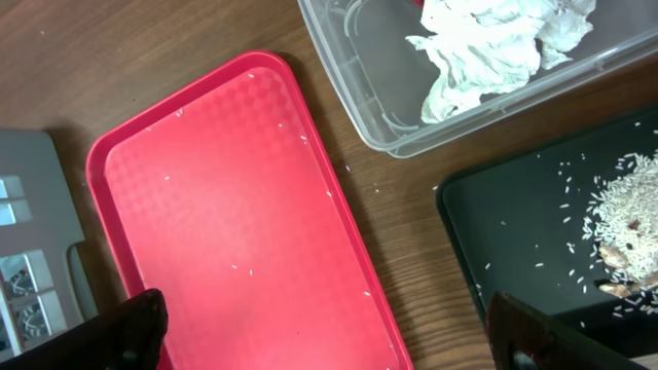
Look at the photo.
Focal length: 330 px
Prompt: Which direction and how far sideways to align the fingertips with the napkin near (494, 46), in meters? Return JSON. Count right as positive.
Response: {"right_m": 0.148}

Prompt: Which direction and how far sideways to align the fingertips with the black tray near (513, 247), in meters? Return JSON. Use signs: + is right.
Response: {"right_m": 0.178}

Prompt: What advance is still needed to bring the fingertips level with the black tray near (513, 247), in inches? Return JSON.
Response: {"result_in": 7.6}

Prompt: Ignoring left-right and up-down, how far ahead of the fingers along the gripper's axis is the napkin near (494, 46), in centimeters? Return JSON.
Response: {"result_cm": 24.8}

